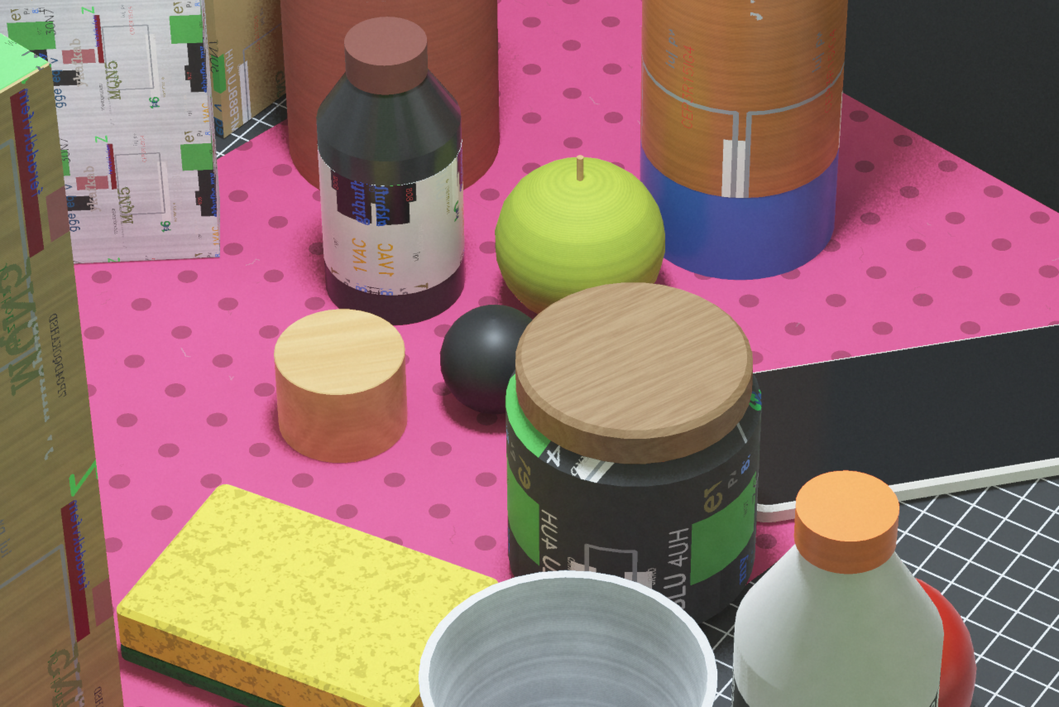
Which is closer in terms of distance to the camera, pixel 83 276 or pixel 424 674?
pixel 424 674

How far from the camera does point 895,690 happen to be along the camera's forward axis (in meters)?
1.088

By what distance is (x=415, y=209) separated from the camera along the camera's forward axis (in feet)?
4.466

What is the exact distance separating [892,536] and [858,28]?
0.706m

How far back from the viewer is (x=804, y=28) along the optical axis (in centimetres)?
134.4

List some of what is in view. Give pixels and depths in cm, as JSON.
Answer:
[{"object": "bottle", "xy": [839, 610], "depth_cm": 108.0}]

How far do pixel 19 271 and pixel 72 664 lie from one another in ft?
0.538

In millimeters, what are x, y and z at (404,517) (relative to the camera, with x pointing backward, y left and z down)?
(-1316, 44, 58)

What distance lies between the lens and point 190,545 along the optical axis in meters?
1.270

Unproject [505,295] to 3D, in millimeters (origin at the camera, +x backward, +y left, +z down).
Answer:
(-1408, 9, -22)

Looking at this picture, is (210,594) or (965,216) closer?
(210,594)

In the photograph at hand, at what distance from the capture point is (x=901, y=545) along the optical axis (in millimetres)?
1304

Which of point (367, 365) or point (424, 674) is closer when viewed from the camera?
point (424, 674)

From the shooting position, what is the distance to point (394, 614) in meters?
1.244

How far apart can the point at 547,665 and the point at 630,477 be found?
7.2 cm

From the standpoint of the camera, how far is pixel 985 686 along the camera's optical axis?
1.251 meters

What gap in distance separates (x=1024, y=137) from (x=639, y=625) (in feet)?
2.025

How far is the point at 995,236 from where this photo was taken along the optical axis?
143.3 centimetres
